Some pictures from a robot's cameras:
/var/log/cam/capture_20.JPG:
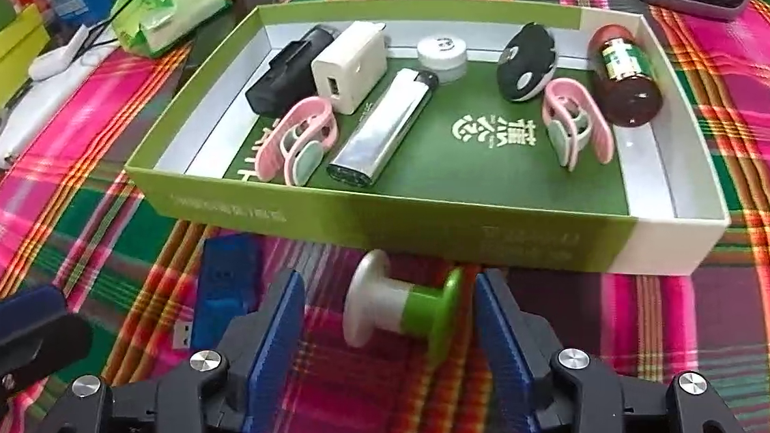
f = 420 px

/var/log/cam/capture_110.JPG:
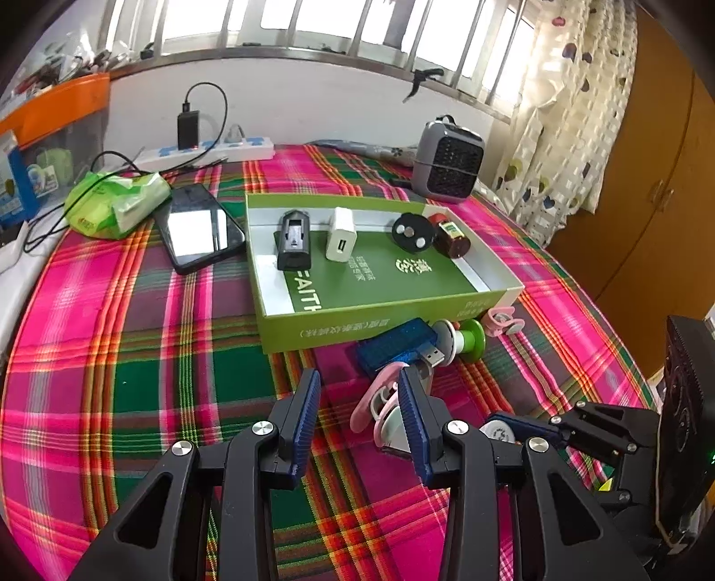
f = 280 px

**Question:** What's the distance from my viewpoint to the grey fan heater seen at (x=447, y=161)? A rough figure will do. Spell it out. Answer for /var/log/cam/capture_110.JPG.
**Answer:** Thirty-seven centimetres.

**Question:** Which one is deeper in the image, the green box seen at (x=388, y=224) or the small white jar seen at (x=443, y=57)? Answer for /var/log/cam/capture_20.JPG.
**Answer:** The small white jar.

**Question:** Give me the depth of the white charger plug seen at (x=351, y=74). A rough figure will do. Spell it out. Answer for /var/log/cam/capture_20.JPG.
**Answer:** Twenty centimetres.

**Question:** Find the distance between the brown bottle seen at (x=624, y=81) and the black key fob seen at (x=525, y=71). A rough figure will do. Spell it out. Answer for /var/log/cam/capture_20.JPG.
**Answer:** Five centimetres.

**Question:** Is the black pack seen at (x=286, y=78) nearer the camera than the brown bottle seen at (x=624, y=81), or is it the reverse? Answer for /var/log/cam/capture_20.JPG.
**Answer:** The brown bottle.

